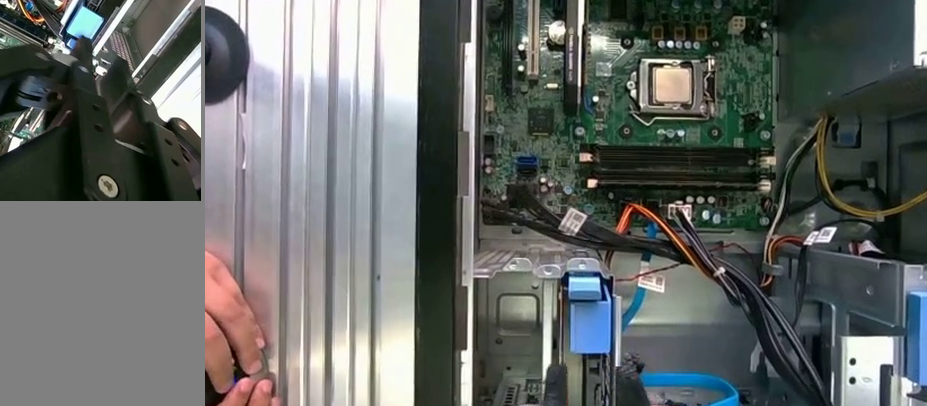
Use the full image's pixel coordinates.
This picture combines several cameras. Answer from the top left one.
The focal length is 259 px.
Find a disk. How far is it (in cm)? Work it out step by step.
Position in the image: (83, 24)
Opposite edges: (77, 37), (93, 12)
Size in pixels = sqrt((93 - 77)**2 + (37 - 12)**2) = 30 px
True size ~ 2.6 cm
Depth = focal length * true size / size in pixels = 259 * 2.6 / 30 = 22.4 cm
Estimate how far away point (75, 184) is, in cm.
6.7
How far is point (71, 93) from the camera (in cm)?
10.1
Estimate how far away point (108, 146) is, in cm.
7.9
